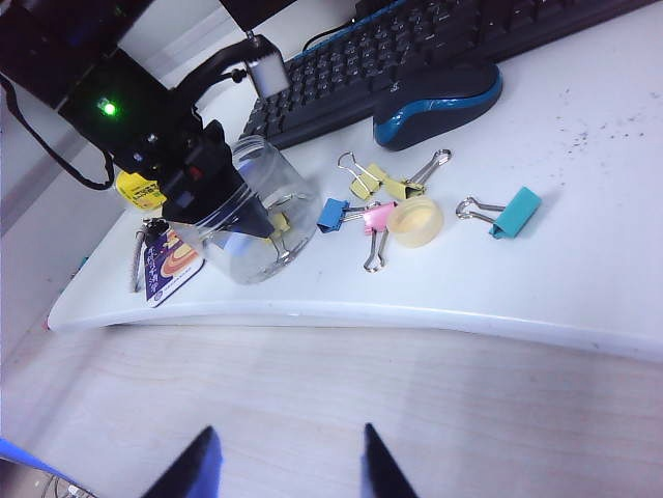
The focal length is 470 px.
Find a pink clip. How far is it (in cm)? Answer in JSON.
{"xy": [376, 215], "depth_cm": 31.1}
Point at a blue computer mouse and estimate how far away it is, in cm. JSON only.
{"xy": [429, 103], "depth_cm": 32.4}
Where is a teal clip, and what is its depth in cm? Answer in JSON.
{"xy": [525, 202], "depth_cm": 23.8}
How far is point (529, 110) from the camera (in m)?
0.299
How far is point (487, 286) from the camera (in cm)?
23.3
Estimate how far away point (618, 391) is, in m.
0.219
